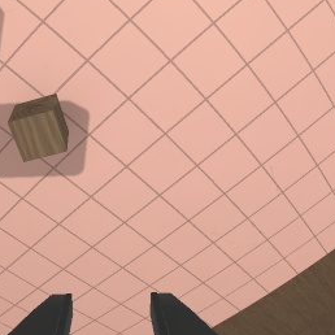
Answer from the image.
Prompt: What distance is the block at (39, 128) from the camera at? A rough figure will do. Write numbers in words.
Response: nine inches

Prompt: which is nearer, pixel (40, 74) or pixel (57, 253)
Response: pixel (40, 74)

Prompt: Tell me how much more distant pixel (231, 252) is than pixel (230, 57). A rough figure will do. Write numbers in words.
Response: four inches

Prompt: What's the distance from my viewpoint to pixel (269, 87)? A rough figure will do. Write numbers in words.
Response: ten inches

